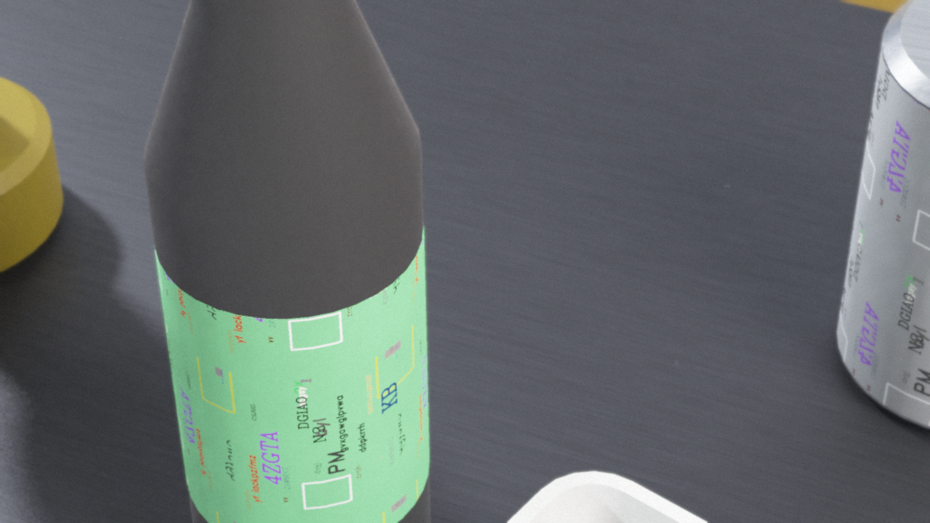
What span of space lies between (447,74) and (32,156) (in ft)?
0.51

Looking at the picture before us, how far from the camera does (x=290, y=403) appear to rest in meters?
0.44

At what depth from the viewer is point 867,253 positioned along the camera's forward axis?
54.4 cm

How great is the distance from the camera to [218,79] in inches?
15.81

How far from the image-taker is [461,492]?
544mm

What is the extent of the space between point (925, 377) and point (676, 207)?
11.9 centimetres

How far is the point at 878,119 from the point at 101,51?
0.986ft

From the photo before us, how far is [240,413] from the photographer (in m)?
0.45

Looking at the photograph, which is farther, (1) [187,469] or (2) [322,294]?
(1) [187,469]

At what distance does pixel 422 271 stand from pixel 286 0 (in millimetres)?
83

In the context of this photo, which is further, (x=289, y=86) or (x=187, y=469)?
(x=187, y=469)

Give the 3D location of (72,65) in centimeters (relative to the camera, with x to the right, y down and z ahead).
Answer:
(-13.7, -6.9, 69.9)

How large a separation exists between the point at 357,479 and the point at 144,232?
19.3 centimetres

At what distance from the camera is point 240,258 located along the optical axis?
0.42 metres

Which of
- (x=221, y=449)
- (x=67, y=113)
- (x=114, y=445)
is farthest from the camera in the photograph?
(x=67, y=113)

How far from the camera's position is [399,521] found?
19.00 inches

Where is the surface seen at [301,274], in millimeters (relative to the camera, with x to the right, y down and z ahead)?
(-34, 3, 418)

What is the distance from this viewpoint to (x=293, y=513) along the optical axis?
464 mm

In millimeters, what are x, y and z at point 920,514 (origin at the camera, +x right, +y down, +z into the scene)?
(122, 68, 536)

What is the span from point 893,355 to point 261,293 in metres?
0.21

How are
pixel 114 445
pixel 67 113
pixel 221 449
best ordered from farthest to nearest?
pixel 67 113 > pixel 114 445 > pixel 221 449

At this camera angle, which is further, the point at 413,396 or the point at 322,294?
the point at 413,396

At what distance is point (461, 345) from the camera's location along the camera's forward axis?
0.59 meters
